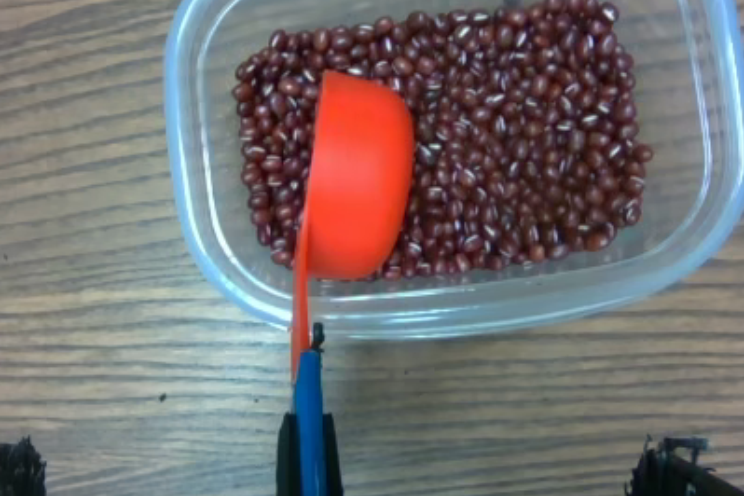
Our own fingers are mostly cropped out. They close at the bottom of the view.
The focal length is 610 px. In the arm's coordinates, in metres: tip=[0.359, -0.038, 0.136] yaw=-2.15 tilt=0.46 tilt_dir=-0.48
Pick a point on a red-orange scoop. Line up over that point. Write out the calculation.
Red-orange scoop: at (364, 150)
Going straight down, the gripper lands at: (346, 432)
Error right in the picture ≈ 0.003 m
Error up in the picture ≈ 0.065 m
Picture right, in the arm's axes = (cos(yaw), sin(yaw)) = (cos(-2.15), sin(-2.15)) = (-0.547, -0.837)
Picture up, in the arm's axes = (-sin(yaw), cos(yaw)) = (0.837, -0.547)
Move = error right · picture right + error up · picture up = 0.003 · (-0.547, -0.837) + 0.065 · (0.837, -0.547) = (0.053, -0.038) m
New position = tip + move = (0.359, -0.038) + (0.053, -0.038) = (0.412, -0.076) m
Length of the move = √(0.053² + (-0.038)²) = 0.065 m
Already lined up (within 0.02 m)? 0.065 ≥ 0.02, so no
